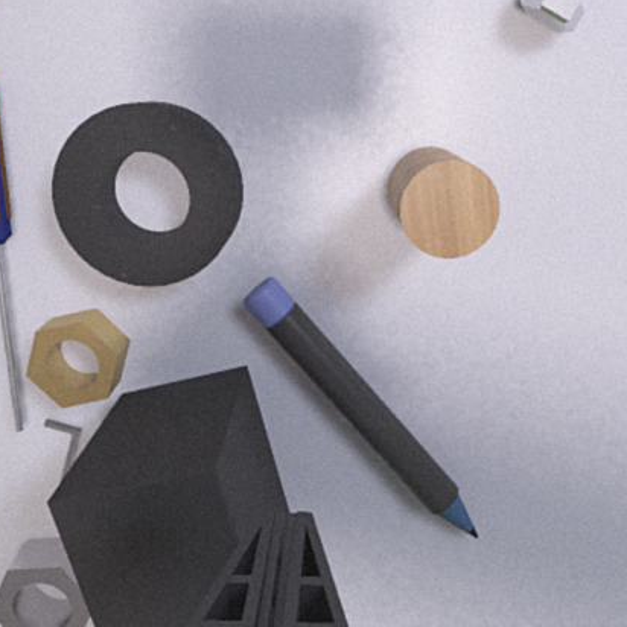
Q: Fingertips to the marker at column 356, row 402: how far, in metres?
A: 0.134 m
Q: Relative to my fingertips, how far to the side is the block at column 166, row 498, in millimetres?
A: 41 mm left
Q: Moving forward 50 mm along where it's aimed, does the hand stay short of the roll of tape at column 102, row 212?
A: yes
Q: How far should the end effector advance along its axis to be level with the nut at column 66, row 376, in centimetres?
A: 13.5 cm
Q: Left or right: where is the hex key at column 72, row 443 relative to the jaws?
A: left
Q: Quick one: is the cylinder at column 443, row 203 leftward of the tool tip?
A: no
